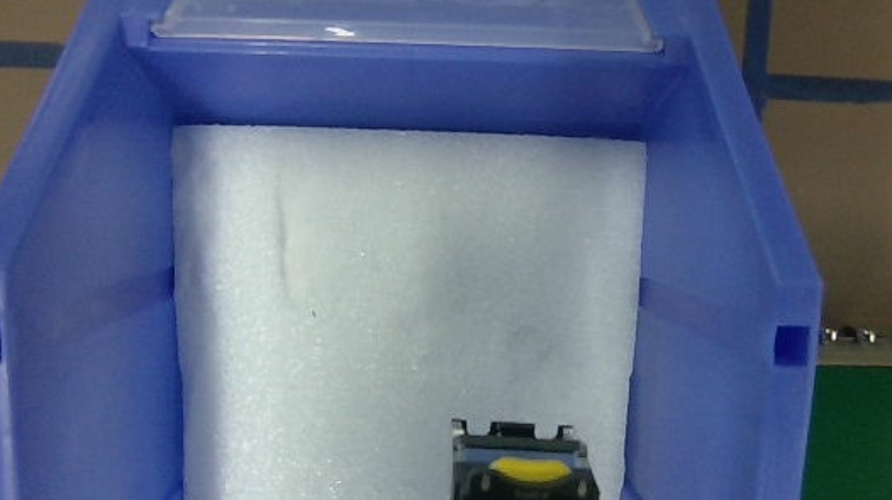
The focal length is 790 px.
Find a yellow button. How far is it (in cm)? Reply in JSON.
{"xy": [521, 470], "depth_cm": 15.7}
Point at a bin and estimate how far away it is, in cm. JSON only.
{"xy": [65, 277], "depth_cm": 20.9}
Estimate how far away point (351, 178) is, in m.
0.28
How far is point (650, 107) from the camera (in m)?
0.27
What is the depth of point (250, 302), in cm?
28.8
